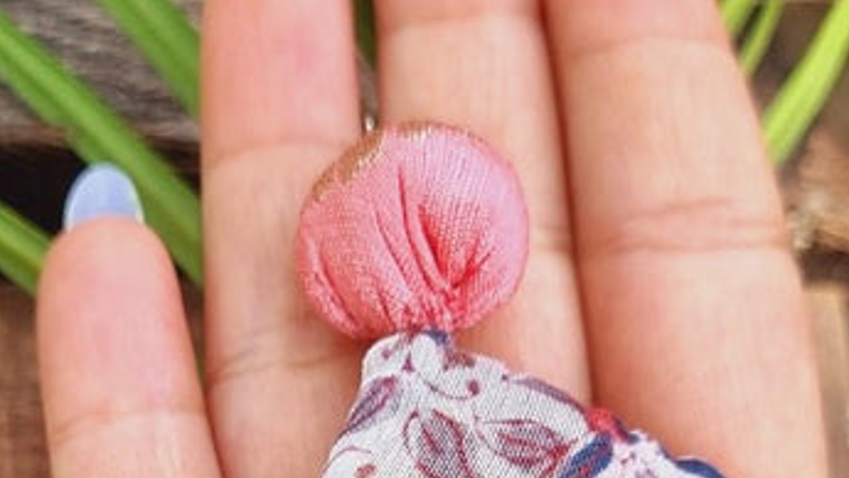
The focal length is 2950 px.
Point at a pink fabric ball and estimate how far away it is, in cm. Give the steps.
Pixel: (412, 235)
Edges: (301, 284), (518, 186)
Size in the image = sqrt((518 - 301)^2 + (284 - 186)^2) = 238 px
Physical size ≈ 2.4 cm
Depth = focal length * physical size / size in the image = 2950 * 2.4 / 238 = 29.7 cm
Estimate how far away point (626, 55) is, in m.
0.32
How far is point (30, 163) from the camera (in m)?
0.36
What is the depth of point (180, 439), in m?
0.31
